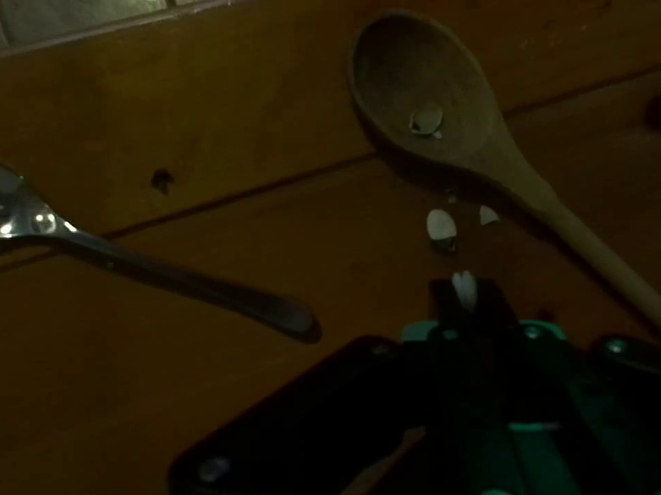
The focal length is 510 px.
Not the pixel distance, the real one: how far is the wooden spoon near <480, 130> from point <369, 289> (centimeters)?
9.0 centimeters
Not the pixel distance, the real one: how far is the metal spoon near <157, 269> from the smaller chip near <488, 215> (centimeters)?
15.5 centimeters
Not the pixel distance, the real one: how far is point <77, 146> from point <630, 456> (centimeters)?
22.3 centimeters
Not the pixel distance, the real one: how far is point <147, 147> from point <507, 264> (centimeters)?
17.5 centimeters
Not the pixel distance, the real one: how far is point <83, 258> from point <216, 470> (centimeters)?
16.5 centimeters
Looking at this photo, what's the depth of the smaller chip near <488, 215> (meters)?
0.243 meters
